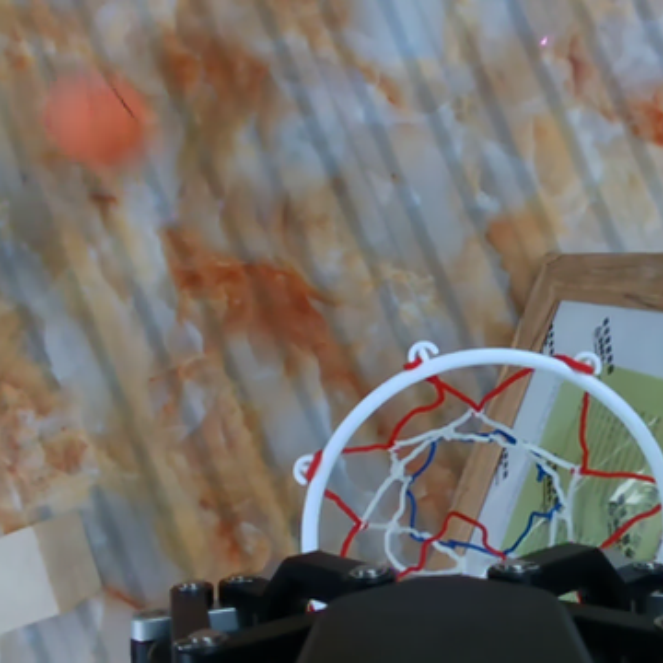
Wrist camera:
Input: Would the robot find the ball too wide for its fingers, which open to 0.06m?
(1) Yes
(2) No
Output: (1) Yes
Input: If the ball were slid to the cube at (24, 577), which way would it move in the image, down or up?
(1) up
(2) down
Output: (2) down
